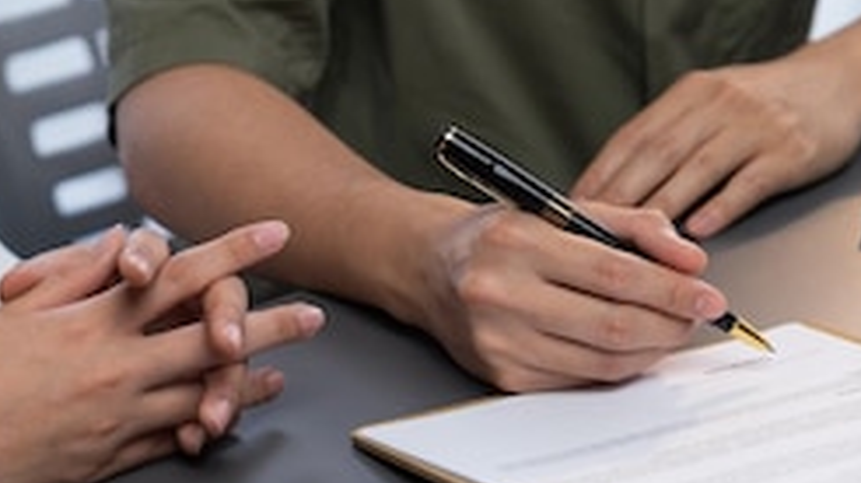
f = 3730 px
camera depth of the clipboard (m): 1.4
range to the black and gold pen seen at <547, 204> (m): 1.5
